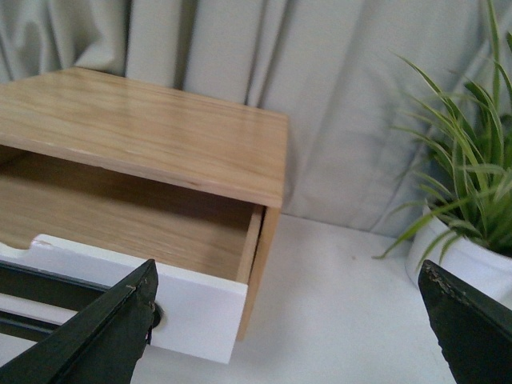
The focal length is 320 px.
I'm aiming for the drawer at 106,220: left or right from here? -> Left, as far as I can tell.
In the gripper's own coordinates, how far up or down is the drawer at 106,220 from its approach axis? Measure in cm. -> You'd move 12.2 centimeters down.
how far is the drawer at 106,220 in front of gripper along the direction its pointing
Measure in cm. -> It's 20.3 centimeters.
